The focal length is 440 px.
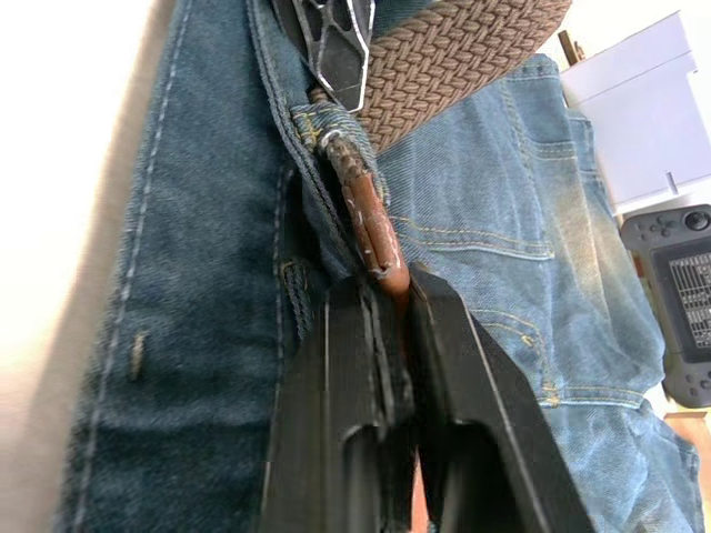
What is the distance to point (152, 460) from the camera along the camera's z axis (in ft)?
0.245

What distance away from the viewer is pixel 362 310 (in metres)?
0.076

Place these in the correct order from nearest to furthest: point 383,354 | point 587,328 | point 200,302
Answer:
point 383,354 < point 200,302 < point 587,328

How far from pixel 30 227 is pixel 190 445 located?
0.050 m

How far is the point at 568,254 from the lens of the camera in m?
0.308

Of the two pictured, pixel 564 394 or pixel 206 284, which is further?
pixel 564 394

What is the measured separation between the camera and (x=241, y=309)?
0.314 feet

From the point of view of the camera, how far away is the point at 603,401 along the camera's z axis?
0.240 m

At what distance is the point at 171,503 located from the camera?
75 mm

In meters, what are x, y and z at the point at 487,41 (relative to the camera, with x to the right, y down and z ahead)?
(0.039, -0.066, 0.128)

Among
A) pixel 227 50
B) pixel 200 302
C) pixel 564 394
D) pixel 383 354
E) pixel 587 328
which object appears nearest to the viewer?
pixel 383 354

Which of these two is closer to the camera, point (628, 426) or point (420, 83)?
point (420, 83)

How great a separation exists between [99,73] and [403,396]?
93 millimetres

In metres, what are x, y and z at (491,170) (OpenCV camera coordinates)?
(0.077, -0.053, 0.249)

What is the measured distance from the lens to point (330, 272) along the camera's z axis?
4.47 inches

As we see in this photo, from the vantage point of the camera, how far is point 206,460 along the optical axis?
3.17 inches

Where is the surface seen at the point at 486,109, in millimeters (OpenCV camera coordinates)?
(82, -98, 276)

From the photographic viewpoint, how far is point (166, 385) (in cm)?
8.0

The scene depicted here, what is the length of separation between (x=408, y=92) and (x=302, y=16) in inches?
1.44

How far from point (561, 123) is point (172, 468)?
15.62 inches

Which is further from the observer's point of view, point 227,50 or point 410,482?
point 227,50

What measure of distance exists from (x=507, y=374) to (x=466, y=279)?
12.5 cm

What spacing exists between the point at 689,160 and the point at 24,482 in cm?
56.7
